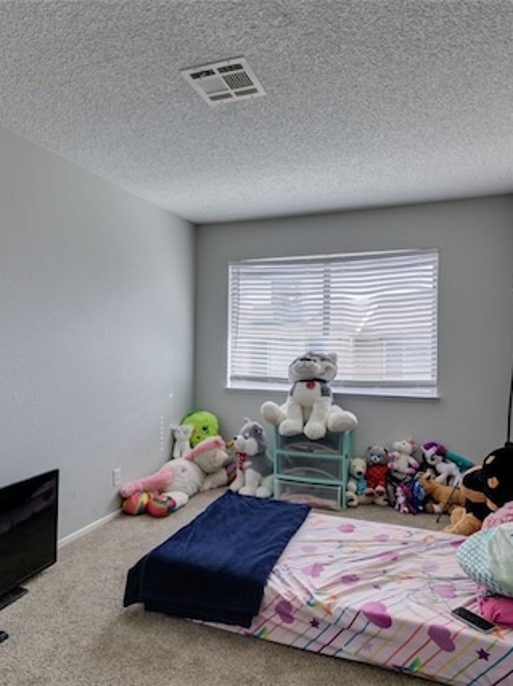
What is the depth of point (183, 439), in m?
4.066
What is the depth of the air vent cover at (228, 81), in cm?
199.3
